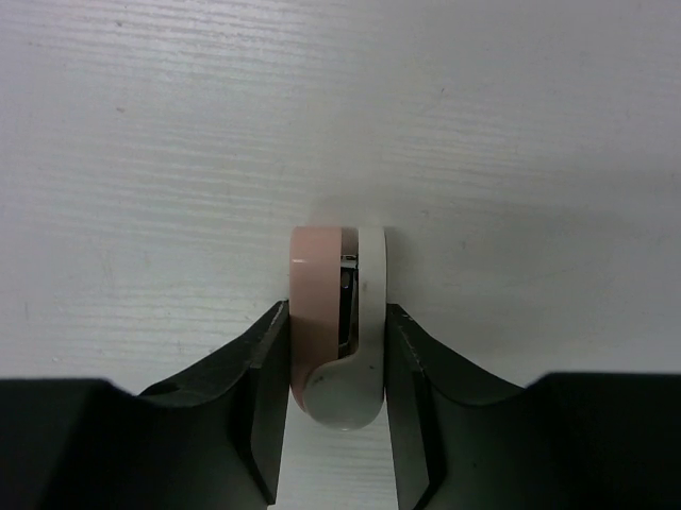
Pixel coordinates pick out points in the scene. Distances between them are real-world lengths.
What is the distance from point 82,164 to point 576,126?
0.536 feet

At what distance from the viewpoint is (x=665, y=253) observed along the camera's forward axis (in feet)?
0.47

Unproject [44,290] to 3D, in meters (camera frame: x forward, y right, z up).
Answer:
(0.153, -0.108, -0.014)

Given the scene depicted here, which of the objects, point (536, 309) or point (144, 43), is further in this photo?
point (536, 309)

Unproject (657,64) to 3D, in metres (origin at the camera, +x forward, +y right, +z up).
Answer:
(0.128, 0.099, 0.058)

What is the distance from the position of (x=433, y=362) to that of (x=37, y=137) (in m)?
0.14

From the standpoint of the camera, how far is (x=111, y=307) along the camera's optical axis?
15.5 cm

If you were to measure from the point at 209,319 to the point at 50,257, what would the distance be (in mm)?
61

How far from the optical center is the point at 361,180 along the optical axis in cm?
14.0

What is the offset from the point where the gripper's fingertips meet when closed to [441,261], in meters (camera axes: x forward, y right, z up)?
(-0.002, 0.036, 0.018)

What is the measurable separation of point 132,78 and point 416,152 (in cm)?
9.4

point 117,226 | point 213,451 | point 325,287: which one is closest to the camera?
point 213,451

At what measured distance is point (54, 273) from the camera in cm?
15.1

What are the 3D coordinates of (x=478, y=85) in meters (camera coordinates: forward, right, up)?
(0.131, 0.044, 0.053)

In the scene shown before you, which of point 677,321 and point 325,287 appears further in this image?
point 677,321

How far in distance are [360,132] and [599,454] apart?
0.12 metres

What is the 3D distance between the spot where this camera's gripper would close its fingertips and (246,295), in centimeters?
3.3

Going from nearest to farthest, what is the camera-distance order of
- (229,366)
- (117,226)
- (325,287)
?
(229,366) → (325,287) → (117,226)

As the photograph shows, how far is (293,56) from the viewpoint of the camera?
13.0cm

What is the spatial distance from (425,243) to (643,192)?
0.244ft

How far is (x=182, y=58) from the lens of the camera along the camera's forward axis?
0.428ft

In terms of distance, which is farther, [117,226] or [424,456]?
[117,226]

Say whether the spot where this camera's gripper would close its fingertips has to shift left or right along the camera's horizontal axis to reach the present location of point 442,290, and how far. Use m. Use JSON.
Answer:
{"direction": "right", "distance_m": 0.038}

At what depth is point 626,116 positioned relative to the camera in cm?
13.2

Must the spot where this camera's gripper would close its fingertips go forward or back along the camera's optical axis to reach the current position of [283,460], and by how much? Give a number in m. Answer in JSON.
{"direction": "forward", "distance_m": 0.023}

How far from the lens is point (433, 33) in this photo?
0.13 metres

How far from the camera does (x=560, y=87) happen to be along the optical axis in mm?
131
